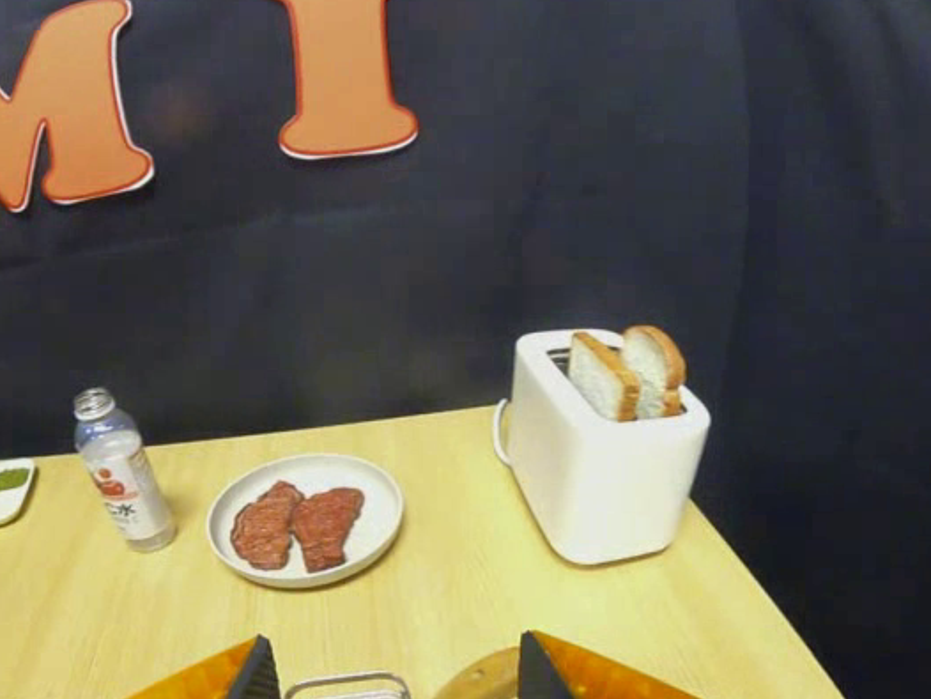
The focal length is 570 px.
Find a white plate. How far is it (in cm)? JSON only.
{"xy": [314, 469], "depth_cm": 62.0}
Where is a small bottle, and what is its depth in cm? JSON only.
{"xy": [108, 439], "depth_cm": 47.9}
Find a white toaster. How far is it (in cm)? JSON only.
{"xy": [604, 469], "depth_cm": 40.3}
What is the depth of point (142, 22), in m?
0.48
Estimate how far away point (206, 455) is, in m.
0.71
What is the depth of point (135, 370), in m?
0.72
